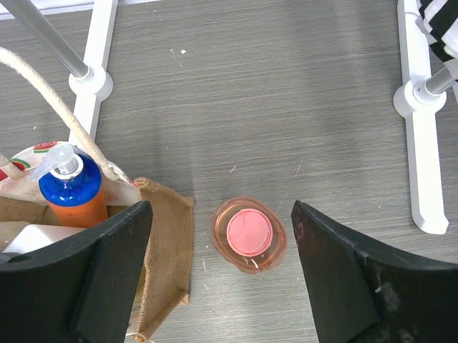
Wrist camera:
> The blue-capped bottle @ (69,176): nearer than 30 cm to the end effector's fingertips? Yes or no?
yes
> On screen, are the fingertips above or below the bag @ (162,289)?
above
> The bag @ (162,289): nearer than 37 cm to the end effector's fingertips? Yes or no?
yes
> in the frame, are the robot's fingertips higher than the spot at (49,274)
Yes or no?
yes
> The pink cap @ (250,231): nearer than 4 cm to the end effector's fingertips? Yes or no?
no
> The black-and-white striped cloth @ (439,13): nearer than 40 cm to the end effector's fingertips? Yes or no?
yes
